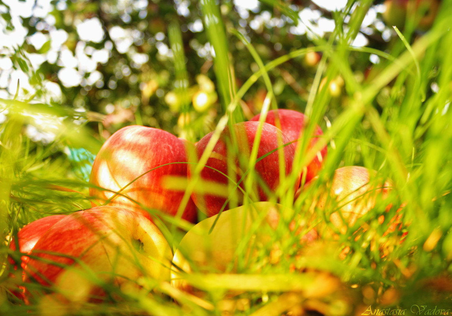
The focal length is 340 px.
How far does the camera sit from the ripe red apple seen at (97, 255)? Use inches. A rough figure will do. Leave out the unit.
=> 7
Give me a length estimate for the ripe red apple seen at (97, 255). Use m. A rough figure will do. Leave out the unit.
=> 0.07
